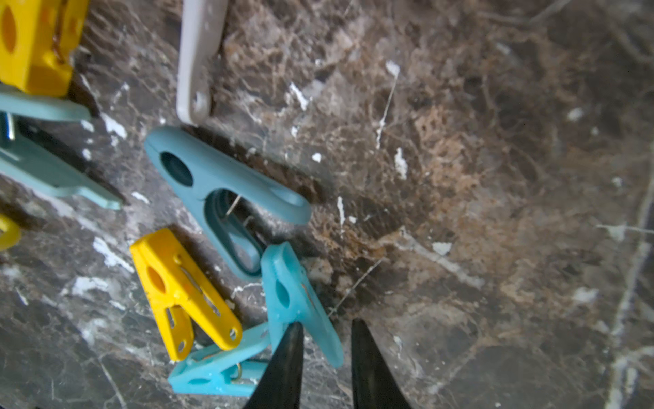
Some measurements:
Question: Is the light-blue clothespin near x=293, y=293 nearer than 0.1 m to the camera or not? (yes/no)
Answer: yes

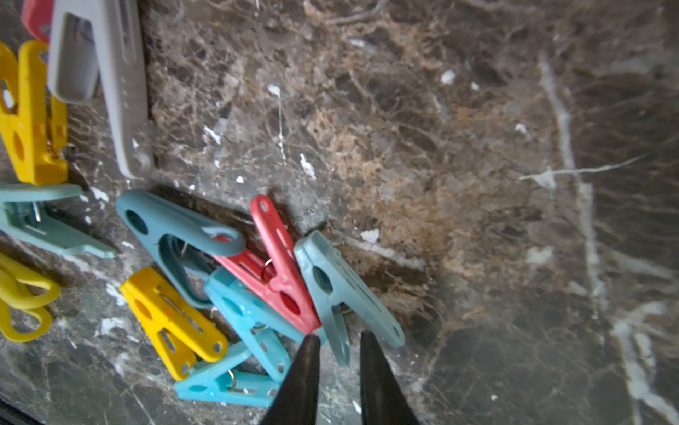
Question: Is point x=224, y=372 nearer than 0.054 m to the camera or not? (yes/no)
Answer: no

